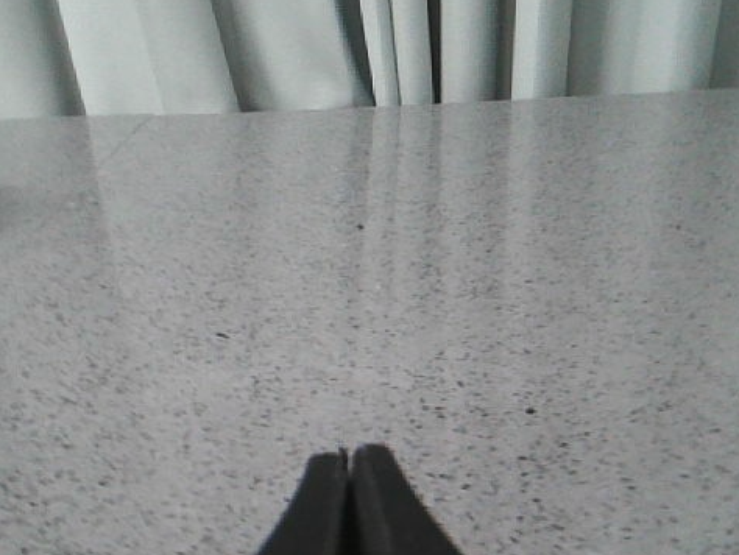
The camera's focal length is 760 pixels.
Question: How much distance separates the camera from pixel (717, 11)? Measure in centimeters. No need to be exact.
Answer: 60 cm

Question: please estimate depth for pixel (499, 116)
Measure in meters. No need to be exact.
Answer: 0.58 m

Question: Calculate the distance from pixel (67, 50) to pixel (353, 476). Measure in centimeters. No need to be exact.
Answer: 63 cm

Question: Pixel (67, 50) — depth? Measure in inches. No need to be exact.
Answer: 25 in

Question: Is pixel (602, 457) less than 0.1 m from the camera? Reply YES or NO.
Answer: NO

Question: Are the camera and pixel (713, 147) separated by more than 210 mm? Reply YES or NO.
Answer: YES

